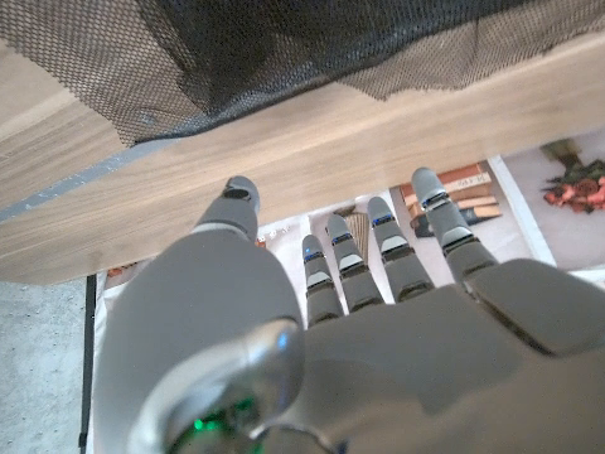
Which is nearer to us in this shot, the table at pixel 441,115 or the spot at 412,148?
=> The table at pixel 441,115.
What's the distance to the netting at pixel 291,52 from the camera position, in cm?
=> 24.3 centimetres.
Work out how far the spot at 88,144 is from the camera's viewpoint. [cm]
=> 31.2 centimetres.
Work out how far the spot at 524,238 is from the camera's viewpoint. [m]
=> 0.379 metres.
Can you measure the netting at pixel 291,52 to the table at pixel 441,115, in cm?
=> 20.1 centimetres.
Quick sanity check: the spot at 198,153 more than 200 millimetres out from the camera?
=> Yes.
